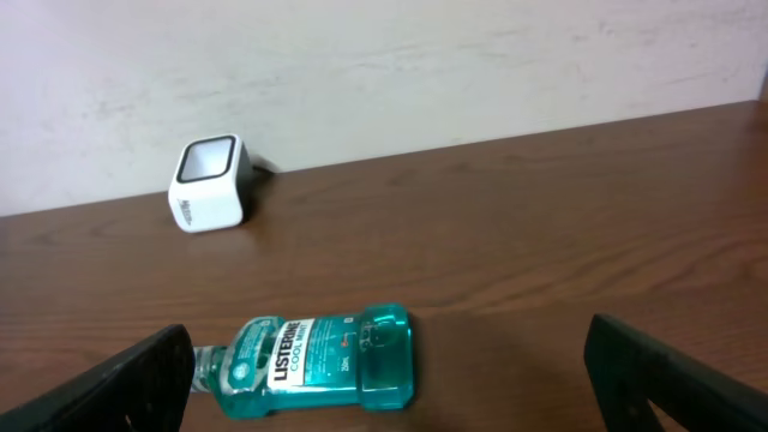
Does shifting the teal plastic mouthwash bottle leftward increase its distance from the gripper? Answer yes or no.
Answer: yes
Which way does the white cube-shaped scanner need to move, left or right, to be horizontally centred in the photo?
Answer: right
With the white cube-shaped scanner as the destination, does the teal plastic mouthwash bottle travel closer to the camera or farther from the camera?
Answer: farther
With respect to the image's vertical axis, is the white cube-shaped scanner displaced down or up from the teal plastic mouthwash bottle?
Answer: up
